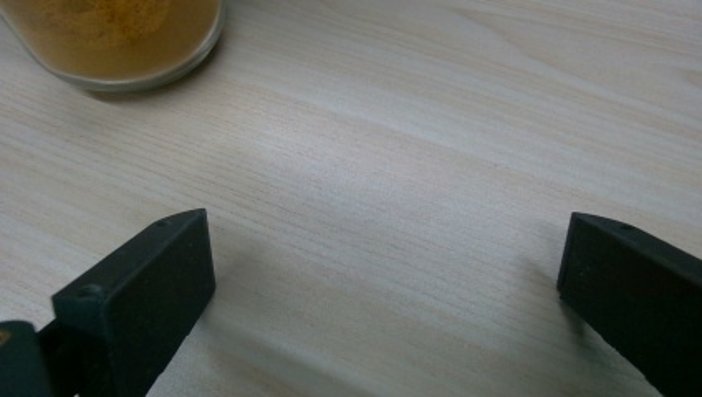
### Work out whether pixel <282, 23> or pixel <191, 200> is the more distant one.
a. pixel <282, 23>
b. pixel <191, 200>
a. pixel <282, 23>

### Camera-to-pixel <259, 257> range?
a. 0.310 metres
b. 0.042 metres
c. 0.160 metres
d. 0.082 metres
d. 0.082 metres

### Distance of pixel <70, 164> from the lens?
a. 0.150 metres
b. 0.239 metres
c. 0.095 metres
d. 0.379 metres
c. 0.095 metres

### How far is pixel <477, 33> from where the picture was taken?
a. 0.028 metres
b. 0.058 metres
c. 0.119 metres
c. 0.119 metres

